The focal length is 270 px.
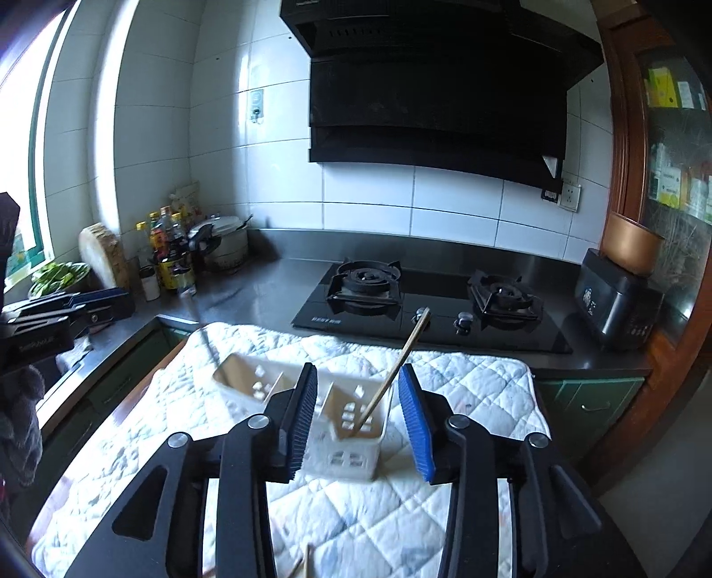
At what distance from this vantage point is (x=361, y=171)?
900mm

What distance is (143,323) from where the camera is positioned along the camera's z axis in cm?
63.5

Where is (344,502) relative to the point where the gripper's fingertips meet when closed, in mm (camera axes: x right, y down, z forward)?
(-14, 210, 144)

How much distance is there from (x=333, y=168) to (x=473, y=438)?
1.000m

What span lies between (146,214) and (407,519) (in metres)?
1.205

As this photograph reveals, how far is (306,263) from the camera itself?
3.389 ft

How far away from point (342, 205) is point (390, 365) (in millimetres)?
679

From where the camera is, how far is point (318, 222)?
1.021 metres

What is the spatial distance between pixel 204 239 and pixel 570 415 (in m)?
1.282

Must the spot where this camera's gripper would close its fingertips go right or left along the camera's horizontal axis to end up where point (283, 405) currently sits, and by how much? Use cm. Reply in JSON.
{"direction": "left", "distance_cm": 2.7}

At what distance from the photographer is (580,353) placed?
0.545 meters

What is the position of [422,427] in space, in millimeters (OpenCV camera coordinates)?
(23, 42, 84)

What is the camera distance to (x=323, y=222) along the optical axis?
1.018 meters

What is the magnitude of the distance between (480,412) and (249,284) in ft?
2.512

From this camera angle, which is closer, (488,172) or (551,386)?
(551,386)

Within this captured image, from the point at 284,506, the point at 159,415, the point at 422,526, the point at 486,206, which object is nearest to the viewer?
the point at 422,526

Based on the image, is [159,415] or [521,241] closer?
[159,415]

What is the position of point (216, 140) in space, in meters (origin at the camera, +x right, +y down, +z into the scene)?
(-0.594, -0.697, 0.912)

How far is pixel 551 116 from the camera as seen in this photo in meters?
0.570

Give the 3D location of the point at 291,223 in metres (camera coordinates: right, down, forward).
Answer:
(-0.252, -0.317, 1.042)

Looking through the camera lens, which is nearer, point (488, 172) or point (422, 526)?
point (422, 526)

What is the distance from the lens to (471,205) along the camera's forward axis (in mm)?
877

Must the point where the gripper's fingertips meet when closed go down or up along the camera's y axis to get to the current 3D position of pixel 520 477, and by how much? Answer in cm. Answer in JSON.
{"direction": "down", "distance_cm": 1.7}

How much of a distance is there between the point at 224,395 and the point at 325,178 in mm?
874

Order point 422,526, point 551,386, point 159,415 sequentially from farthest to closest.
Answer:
point 551,386, point 159,415, point 422,526

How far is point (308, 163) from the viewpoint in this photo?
915 millimetres

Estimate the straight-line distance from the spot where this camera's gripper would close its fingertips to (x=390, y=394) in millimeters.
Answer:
157
